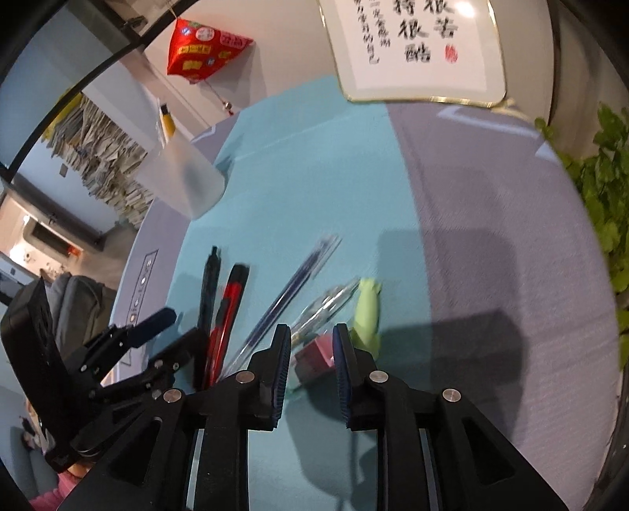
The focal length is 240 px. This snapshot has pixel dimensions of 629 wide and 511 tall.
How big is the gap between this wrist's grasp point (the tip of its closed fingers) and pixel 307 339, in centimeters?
2.0

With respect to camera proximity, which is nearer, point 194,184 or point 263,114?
point 194,184

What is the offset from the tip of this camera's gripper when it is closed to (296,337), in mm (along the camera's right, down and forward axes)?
(-11, 7, 18)

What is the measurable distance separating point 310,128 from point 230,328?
0.231m

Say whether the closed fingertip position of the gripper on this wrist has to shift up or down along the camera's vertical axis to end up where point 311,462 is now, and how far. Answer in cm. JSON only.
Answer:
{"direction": "down", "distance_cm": 7.9}

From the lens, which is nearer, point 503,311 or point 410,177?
point 503,311

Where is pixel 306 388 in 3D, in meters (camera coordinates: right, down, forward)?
(-0.004, 0.072, 0.134)

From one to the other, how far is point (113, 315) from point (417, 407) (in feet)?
1.381

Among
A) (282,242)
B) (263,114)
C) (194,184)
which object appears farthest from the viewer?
(263,114)

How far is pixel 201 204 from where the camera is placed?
0.254 m

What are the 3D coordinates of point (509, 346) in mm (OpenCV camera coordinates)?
(106, 42, 94)

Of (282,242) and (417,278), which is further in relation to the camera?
(282,242)

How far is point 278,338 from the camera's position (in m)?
0.101

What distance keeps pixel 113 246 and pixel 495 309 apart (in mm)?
2988

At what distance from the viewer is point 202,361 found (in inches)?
6.64

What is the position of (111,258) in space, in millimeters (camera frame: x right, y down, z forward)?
(-2084, -105, 1874)

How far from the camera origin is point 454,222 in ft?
0.450

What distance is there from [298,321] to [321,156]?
0.157 metres

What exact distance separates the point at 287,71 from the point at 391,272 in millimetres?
604

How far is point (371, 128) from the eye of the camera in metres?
0.207

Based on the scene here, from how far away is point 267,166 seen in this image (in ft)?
0.813

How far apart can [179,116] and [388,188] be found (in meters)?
0.714

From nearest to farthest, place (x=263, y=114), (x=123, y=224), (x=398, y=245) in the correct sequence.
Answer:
(x=398, y=245) → (x=263, y=114) → (x=123, y=224)

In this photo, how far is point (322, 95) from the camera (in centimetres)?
28.0

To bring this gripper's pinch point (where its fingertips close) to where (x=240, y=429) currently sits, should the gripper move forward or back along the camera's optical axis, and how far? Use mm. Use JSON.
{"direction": "back", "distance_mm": 75}

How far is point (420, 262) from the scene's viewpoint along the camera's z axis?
13.7 cm

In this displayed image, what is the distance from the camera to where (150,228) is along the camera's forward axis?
0.332m
